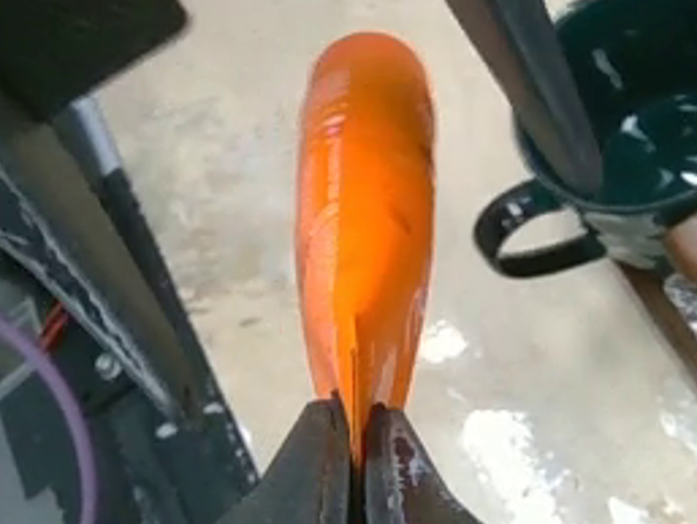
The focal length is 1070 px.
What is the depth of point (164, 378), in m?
0.186
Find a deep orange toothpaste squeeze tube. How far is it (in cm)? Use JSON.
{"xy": [364, 213], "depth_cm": 16.3}
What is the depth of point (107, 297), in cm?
18.0
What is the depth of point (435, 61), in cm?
53.8
